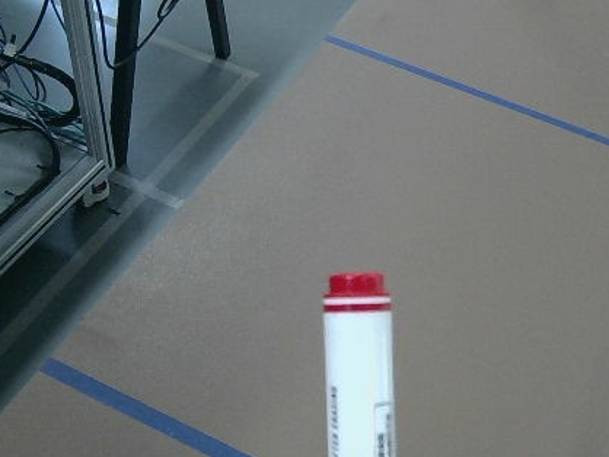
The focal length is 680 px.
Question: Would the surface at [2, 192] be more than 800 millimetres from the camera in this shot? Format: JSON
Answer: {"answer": true}

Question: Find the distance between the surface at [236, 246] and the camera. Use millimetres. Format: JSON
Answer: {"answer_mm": 477}

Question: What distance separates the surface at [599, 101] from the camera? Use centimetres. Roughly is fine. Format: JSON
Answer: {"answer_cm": 64}

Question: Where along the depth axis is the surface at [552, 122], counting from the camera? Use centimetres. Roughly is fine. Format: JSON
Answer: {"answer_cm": 61}

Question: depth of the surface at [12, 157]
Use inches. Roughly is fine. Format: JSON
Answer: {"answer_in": 63}

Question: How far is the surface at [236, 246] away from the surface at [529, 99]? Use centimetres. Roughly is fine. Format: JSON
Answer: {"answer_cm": 32}

